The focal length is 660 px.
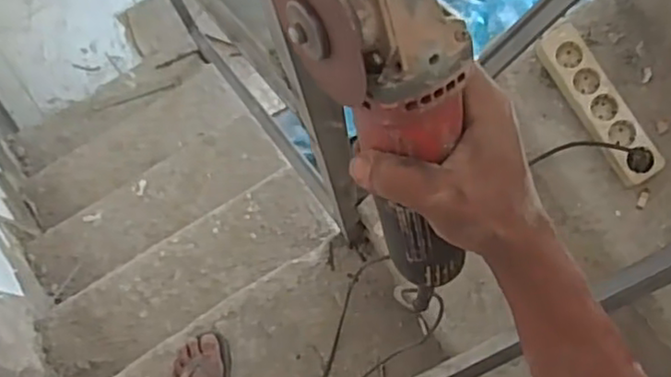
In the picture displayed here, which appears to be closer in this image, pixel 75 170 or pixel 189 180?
pixel 189 180

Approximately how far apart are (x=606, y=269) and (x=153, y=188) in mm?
1391

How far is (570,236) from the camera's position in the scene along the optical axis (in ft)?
3.221

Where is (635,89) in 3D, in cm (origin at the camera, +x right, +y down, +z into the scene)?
(45.1, -14.9, 94.2)

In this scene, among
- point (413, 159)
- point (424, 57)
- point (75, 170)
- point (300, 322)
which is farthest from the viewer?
point (75, 170)

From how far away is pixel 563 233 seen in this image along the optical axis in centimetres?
99.8

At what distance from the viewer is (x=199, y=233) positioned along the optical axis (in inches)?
67.45

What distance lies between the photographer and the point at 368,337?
1361 mm

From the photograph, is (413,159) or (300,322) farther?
(300,322)

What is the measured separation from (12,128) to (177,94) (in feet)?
2.466

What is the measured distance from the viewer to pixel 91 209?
2.025m

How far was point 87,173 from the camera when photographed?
2.204 m

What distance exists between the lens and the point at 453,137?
36.9 cm

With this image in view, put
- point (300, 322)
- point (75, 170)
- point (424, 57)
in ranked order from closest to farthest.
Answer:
point (424, 57), point (300, 322), point (75, 170)

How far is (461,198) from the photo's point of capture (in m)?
0.352

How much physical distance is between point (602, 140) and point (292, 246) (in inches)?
37.50

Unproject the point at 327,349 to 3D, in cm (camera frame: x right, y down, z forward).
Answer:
(-1.2, 33.8, 137.0)

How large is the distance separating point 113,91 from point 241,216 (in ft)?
3.579

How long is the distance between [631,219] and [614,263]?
0.223 ft

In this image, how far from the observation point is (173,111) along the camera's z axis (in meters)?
2.265

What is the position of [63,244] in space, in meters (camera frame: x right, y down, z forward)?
(-0.757, 0.168, 2.022)

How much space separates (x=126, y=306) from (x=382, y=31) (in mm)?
1526
